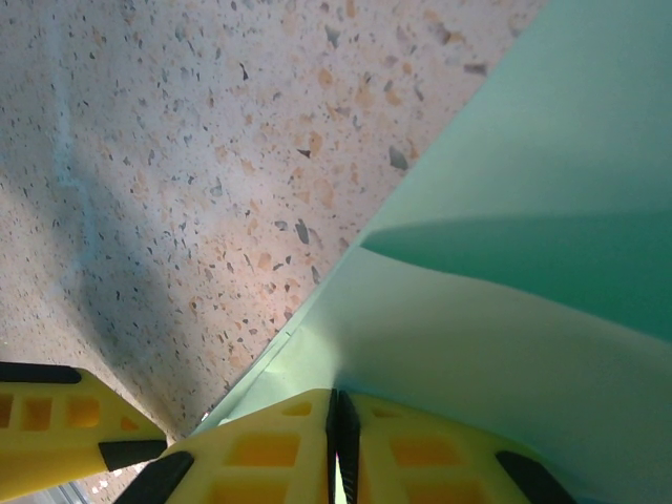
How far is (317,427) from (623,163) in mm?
60

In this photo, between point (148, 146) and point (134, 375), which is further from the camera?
point (134, 375)

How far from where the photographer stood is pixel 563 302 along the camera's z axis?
62 mm

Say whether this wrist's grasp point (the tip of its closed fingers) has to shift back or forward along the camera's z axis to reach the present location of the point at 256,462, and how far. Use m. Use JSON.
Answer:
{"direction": "back", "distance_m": 0.024}

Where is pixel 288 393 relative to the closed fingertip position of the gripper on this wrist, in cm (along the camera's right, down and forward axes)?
(-1.4, 0.0, 1.0)

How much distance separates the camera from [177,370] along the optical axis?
136mm

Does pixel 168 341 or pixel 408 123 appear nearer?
pixel 408 123

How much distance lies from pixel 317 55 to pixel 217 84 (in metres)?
0.028

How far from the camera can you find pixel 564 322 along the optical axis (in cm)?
6.2

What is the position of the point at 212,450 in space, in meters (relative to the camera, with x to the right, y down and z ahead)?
(-0.019, 0.030, 0.063)

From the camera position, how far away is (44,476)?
0.413 ft

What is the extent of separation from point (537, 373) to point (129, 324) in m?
0.136

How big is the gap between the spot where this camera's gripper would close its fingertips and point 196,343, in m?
0.054

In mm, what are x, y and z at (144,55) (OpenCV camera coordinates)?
(-48, -50, 101)

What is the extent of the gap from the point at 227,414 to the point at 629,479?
0.101 metres

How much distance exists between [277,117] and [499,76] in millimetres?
42

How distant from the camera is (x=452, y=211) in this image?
0.065m

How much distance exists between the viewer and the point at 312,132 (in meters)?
0.077

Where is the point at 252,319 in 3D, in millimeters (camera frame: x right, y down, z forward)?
(-21, 16, 104)

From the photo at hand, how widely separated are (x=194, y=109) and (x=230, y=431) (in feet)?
0.230

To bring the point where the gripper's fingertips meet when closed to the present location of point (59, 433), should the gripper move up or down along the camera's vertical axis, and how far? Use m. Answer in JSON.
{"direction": "down", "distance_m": 0.019}

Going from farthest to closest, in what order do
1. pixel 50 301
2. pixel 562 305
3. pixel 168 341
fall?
1. pixel 50 301
2. pixel 168 341
3. pixel 562 305

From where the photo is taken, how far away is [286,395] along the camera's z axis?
0.341 feet

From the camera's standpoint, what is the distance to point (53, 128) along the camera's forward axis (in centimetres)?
14.2

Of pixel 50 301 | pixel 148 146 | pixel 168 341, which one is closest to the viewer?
pixel 148 146

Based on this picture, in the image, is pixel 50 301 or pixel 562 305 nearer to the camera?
pixel 562 305

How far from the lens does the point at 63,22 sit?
118 mm
